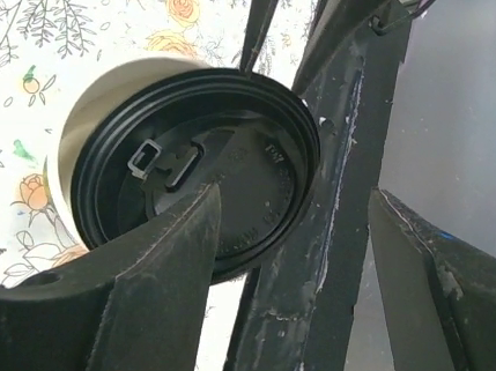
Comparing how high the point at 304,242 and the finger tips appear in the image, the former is lower.
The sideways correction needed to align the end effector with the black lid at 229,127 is 0.027 metres to the left.
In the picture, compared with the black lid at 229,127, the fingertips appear lower.
